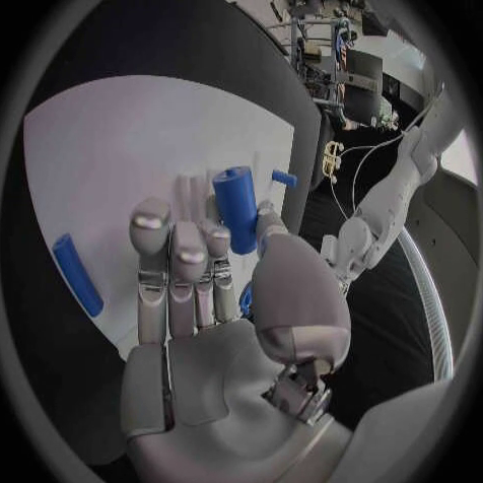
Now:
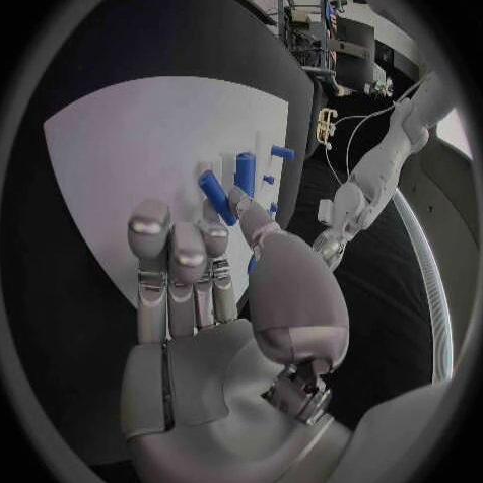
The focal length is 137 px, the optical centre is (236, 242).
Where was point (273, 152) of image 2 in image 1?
[274, 177]
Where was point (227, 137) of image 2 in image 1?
[220, 151]
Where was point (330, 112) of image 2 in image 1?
[336, 145]
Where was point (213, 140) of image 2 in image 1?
[202, 152]
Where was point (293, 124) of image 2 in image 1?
[299, 151]
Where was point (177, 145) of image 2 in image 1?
[156, 151]
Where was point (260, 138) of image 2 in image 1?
[260, 159]
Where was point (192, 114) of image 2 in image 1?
[178, 119]
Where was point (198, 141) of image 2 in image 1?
[183, 150]
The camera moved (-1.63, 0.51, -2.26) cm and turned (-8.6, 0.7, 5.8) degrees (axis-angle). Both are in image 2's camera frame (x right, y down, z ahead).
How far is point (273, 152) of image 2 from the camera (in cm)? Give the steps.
In image 1: (274, 177)
Lens distortion: too large to triangulate
Estimated depth ~ 22.8 cm
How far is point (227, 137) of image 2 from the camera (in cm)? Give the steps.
In image 1: (220, 151)
Lens distortion: too large to triangulate
Estimated depth ~ 13.8 cm
